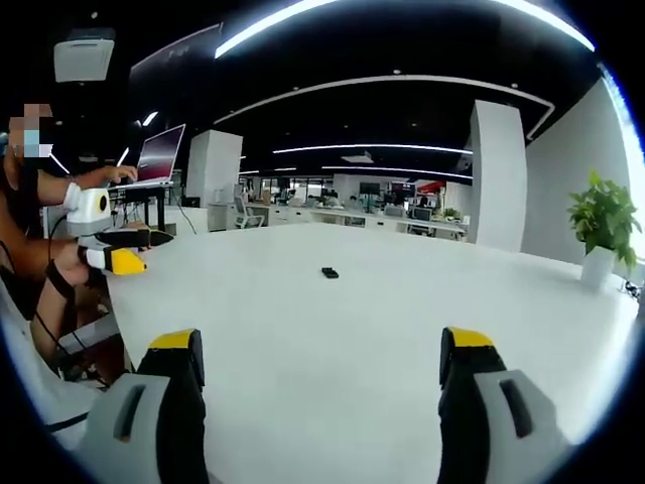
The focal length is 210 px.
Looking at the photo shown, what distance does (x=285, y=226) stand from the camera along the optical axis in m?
0.945

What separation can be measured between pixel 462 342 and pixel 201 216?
2291 mm

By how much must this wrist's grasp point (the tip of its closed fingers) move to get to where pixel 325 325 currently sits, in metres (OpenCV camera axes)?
(-0.008, 0.030, 0.079)

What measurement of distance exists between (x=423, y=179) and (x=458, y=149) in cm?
125.9

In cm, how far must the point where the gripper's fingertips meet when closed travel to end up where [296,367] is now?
5.3

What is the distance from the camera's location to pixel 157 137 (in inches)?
25.67

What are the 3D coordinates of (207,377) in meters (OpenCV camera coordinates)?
(-0.082, 0.097, 0.113)

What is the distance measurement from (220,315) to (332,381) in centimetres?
13.8

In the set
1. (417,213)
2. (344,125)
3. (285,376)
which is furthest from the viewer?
(344,125)

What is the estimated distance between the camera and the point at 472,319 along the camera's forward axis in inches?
8.15

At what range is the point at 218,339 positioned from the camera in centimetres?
16.0

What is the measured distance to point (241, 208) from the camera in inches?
131.98

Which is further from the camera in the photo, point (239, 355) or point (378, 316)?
point (378, 316)

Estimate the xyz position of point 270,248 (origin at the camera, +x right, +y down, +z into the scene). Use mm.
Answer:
(-127, 17, 522)

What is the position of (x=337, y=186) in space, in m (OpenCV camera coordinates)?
(0.349, -1.238, 4.627)

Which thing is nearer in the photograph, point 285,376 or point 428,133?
point 285,376

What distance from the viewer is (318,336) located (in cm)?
18.6

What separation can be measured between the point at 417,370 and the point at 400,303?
13.1 cm

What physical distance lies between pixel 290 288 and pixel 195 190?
5.100 m

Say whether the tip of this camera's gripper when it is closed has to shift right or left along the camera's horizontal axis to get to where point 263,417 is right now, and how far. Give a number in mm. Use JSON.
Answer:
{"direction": "left", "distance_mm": 46}

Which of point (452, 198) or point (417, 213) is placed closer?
point (417, 213)

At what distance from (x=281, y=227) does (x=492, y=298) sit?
80.5cm

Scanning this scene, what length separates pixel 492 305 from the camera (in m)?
0.237

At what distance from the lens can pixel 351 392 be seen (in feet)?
0.387

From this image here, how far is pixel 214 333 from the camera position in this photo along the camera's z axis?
0.167 m

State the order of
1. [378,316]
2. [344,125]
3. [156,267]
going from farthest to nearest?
[344,125], [156,267], [378,316]

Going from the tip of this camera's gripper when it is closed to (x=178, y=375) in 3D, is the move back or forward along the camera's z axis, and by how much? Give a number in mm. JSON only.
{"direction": "back", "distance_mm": 71}
